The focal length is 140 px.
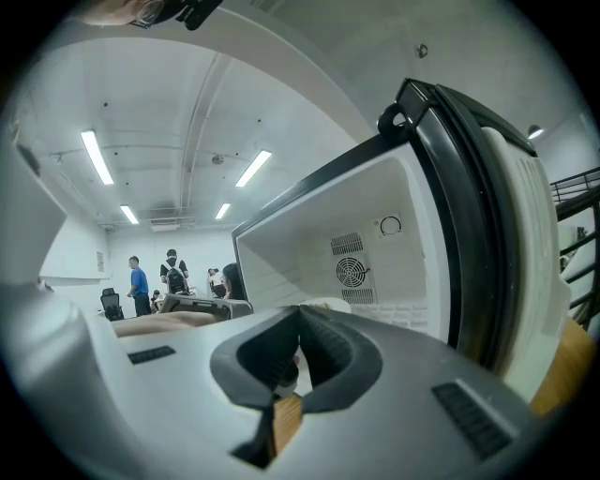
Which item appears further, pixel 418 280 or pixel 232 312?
pixel 418 280

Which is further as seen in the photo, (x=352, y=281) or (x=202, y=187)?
(x=202, y=187)

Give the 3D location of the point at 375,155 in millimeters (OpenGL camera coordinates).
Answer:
(69, 76, -111)

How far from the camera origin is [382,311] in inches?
10.26

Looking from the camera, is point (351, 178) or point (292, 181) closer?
point (351, 178)

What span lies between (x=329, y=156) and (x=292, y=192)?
4.269 metres

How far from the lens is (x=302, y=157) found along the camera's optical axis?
354.3 cm

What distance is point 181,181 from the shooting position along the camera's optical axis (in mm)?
2644

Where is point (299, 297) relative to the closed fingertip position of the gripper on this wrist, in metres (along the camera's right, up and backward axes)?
(0.003, -0.135, -0.317)

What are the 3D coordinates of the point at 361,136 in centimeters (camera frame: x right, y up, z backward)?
(64.7, 108.5, -125.2)

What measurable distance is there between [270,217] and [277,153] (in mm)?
3626

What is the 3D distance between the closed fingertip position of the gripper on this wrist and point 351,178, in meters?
0.133

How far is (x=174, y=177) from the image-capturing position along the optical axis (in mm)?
2508

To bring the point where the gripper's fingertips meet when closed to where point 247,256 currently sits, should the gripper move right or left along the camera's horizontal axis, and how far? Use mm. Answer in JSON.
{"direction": "left", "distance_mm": 128}

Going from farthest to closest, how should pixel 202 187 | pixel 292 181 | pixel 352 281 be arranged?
pixel 292 181 → pixel 202 187 → pixel 352 281

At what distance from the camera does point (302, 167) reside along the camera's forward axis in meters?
3.933

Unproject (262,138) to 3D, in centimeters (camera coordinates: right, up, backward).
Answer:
(-81.2, 214.0, -261.4)

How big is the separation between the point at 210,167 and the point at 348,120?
10.688 feet

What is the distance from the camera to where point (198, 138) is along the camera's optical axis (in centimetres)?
182.9

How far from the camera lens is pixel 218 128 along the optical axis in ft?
6.604

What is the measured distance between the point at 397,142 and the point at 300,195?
4.80 inches

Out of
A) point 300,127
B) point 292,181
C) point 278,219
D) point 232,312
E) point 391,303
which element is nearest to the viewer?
point 232,312

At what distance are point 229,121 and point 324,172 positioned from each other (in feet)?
9.873

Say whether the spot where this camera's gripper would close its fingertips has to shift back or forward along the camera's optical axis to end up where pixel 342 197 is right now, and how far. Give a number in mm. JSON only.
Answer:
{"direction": "forward", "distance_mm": 76}

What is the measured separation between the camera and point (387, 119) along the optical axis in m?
0.084

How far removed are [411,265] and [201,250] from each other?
17.850 feet

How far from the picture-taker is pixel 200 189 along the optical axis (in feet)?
11.197
